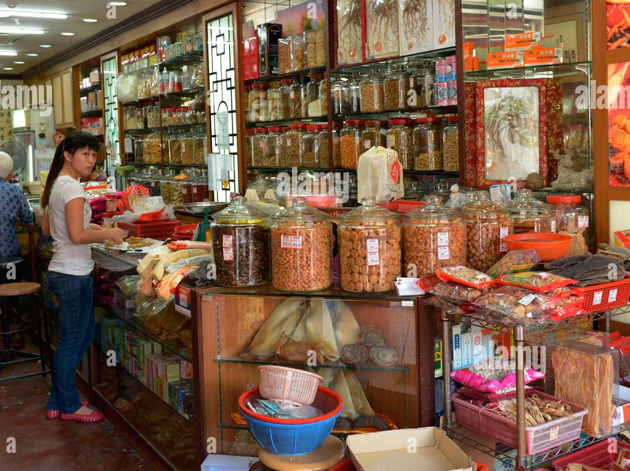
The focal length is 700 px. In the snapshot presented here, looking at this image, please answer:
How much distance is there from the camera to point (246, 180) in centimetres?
625

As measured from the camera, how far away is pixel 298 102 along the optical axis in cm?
546

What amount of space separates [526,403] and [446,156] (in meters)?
2.08

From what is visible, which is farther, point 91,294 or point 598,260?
point 91,294

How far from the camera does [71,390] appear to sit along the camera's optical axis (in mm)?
4053

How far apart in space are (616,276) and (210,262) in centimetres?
160

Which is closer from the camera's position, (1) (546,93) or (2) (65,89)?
(1) (546,93)

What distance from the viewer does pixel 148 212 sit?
15.2 feet

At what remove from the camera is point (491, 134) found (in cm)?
379

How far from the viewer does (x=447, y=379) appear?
2462 mm

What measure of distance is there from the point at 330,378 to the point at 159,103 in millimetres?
6014

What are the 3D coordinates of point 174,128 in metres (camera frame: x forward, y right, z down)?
(7.69, -1.56, -1.19)

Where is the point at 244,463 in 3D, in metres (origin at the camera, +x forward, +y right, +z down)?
(2.51, -0.25, 0.82)

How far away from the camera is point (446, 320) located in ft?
7.85

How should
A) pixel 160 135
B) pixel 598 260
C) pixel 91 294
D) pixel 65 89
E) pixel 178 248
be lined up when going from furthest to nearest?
pixel 65 89, pixel 160 135, pixel 91 294, pixel 178 248, pixel 598 260

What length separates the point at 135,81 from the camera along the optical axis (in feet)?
26.8

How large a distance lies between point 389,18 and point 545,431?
302 cm

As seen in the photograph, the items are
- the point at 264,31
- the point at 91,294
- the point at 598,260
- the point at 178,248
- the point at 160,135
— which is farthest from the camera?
the point at 160,135

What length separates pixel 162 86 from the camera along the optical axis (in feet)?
24.9

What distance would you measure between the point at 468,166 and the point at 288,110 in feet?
6.87

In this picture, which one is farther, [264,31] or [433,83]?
[264,31]

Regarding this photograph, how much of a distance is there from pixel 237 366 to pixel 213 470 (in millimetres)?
374

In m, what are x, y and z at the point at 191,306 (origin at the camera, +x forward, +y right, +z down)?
(2.59, -0.46, 0.27)
